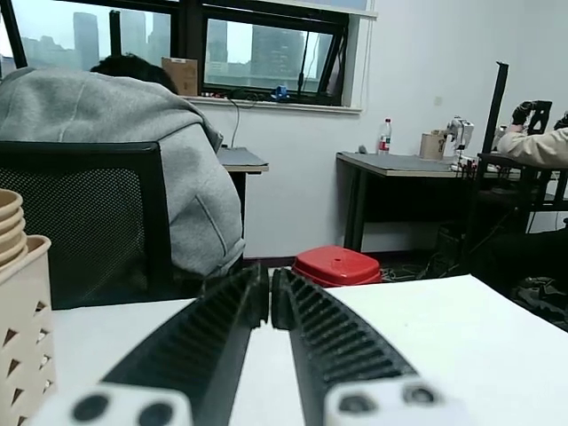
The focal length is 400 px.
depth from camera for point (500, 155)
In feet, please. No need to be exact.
4
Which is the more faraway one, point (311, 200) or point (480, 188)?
point (311, 200)
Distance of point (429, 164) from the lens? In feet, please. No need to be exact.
5
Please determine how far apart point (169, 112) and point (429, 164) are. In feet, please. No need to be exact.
4
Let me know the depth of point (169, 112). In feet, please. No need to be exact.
2
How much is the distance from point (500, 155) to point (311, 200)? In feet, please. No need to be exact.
2
